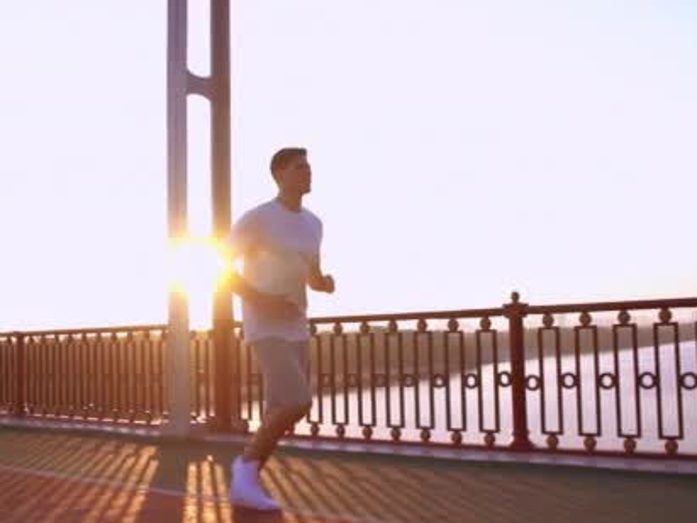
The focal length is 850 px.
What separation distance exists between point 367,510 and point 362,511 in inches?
2.1

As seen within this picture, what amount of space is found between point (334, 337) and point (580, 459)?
260cm

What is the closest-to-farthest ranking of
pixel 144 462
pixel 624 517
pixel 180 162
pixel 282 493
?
pixel 624 517 < pixel 282 493 < pixel 144 462 < pixel 180 162

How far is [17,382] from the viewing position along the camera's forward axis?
11.5m

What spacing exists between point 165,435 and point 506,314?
3634 millimetres

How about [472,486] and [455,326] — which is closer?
[472,486]

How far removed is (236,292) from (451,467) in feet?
8.23

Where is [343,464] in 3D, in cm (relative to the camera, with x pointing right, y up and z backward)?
(-4, -149, -628)

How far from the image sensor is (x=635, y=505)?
4.42m

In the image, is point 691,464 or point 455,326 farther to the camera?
point 455,326

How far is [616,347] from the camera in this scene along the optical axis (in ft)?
22.2

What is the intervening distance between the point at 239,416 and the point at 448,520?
4.40 metres

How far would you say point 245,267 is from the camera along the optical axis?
438 centimetres

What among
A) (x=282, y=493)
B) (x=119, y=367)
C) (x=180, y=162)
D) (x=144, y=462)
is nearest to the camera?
(x=282, y=493)

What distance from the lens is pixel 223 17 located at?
842cm

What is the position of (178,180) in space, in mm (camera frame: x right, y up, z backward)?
(-1596, 759, -8091)

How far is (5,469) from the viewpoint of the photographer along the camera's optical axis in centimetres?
663

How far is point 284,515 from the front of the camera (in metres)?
4.37

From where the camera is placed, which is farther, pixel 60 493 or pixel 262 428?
pixel 60 493

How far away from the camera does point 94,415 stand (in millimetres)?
10247

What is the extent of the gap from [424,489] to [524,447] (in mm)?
1390

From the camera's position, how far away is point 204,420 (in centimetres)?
852

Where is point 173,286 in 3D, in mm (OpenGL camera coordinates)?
(-1679, -237, -8272)
